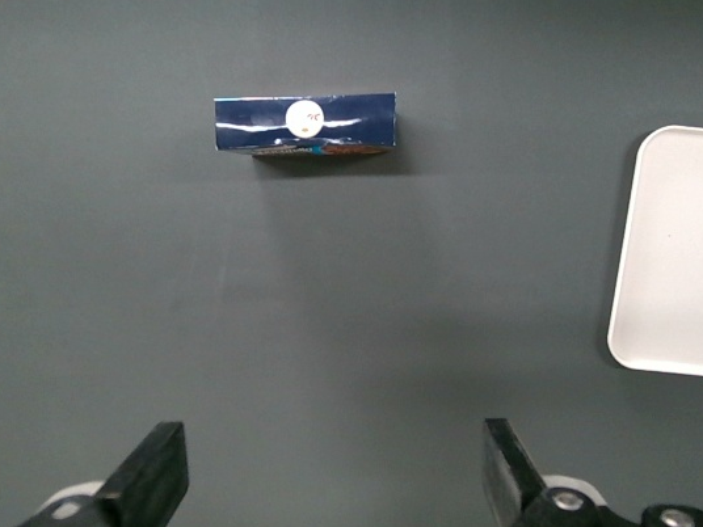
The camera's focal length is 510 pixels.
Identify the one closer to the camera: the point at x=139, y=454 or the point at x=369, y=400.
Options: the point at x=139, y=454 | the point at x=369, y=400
the point at x=139, y=454
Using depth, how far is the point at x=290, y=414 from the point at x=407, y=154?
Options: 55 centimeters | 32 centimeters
32 centimeters
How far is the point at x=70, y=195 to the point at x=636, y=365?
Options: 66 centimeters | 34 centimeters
66 centimeters
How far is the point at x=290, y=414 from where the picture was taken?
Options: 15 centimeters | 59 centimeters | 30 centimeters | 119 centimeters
59 centimeters
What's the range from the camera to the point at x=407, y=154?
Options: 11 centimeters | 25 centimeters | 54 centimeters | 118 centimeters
54 centimeters
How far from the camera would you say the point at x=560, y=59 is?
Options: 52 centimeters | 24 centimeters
52 centimeters
